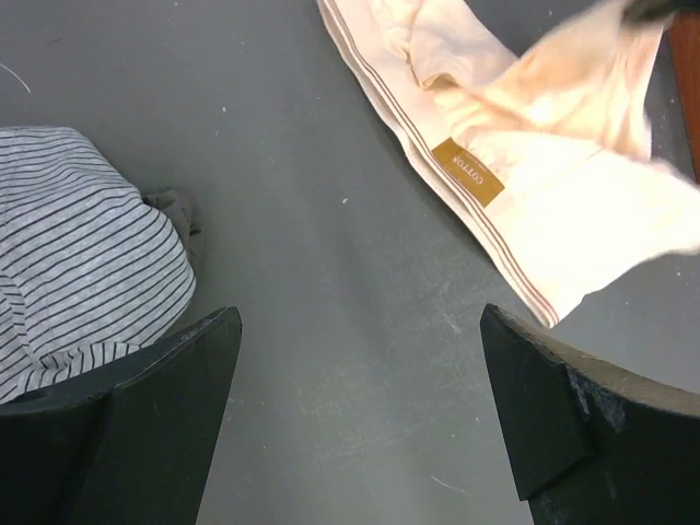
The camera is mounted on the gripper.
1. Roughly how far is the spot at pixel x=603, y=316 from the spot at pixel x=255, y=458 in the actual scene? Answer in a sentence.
Measured point to point, the spot at pixel x=603, y=316 and the spot at pixel x=255, y=458 are 280 millimetres apart.
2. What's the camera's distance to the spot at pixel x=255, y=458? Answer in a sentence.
The spot at pixel x=255, y=458 is at a depth of 283 millimetres.
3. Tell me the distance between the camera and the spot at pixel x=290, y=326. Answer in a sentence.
Relative to the camera, the spot at pixel x=290, y=326 sits at a depth of 294 millimetres.
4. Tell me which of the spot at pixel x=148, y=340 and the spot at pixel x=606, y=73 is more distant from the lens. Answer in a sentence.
Looking at the spot at pixel x=148, y=340 and the spot at pixel x=606, y=73, the one further back is the spot at pixel x=606, y=73.
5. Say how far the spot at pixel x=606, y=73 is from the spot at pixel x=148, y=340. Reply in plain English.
Straight-line distance, the spot at pixel x=606, y=73 to the spot at pixel x=148, y=340: 338 millimetres.
